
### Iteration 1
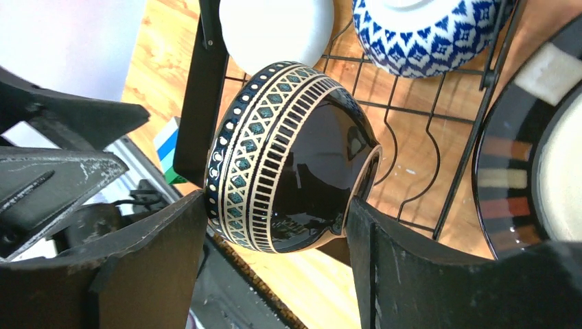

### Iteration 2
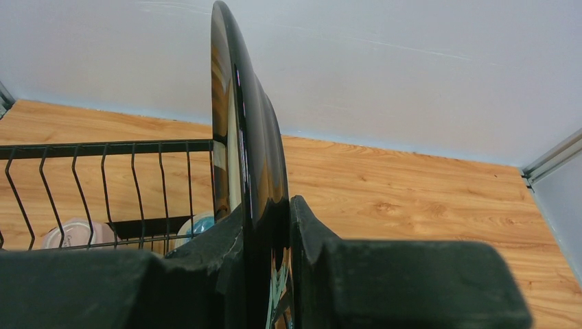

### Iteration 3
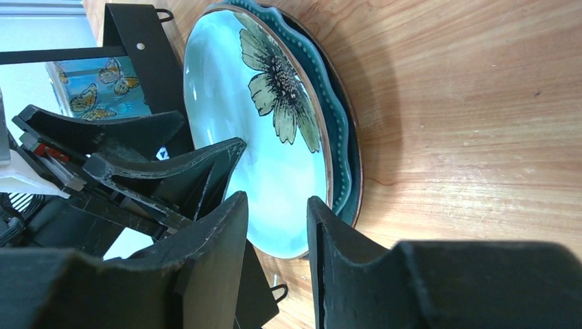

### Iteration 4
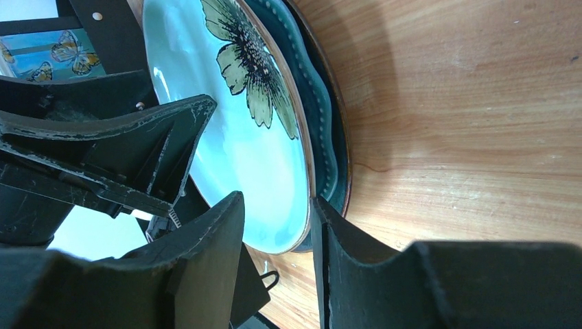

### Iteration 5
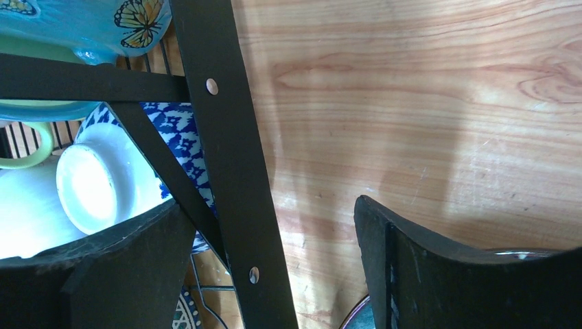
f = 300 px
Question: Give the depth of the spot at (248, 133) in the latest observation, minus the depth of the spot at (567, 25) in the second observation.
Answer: -11.4 inches

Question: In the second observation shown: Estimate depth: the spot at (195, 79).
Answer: 21.5 inches

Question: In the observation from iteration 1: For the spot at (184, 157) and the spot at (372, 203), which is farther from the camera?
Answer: the spot at (184, 157)

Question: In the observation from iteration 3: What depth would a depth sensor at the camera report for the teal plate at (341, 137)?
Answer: 6.6 inches

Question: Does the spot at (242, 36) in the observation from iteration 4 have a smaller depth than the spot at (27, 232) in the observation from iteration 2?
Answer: yes

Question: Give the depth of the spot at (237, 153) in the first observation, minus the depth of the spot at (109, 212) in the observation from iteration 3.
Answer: -2.3 inches

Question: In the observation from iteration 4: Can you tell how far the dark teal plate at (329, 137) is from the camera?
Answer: 5.6 inches

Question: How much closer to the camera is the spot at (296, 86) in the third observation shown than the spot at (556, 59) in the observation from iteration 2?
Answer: 12.3 inches

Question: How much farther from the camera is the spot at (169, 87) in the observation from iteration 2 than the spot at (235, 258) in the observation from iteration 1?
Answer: 5.8 inches

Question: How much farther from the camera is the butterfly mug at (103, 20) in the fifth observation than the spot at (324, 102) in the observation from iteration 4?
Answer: 1.3 inches

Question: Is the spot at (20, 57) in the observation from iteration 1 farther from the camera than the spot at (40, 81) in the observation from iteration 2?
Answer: no

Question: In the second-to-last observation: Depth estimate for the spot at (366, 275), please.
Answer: 1.7 inches

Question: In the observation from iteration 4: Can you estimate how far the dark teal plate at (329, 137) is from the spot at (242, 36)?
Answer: 2.9 inches

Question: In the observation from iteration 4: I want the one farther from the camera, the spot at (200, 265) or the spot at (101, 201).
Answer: the spot at (101, 201)

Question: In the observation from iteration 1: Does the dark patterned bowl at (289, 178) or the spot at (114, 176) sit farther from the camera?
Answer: the spot at (114, 176)

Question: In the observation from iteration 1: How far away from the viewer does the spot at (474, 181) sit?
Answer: 7.4 inches

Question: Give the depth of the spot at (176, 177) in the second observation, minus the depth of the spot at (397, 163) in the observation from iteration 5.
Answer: 14.8 inches

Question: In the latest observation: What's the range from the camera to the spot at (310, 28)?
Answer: 6.8 inches

